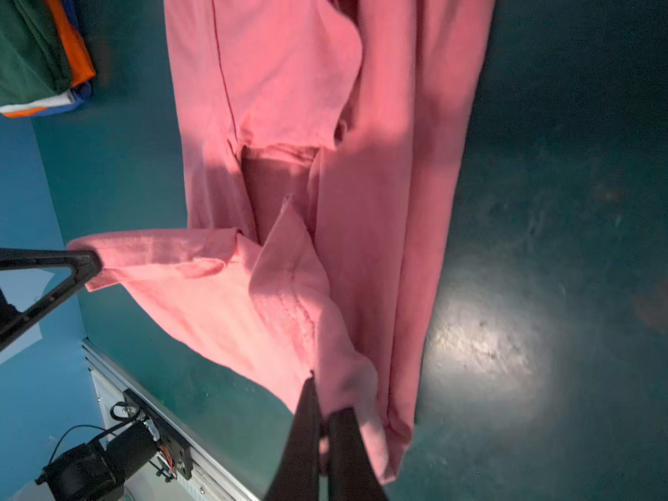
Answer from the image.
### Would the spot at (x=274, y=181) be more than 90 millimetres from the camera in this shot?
yes

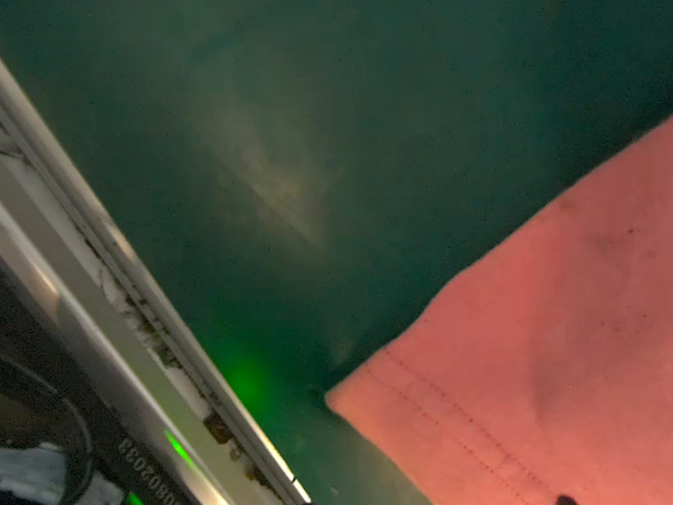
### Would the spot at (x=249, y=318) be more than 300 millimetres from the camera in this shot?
no

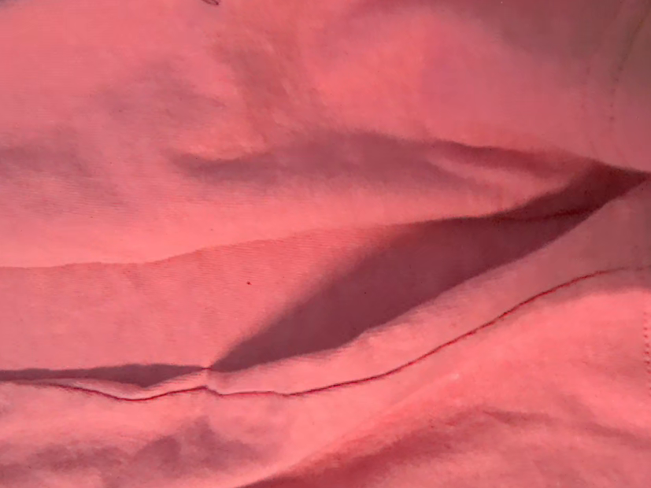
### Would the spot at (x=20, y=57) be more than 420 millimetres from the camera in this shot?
no

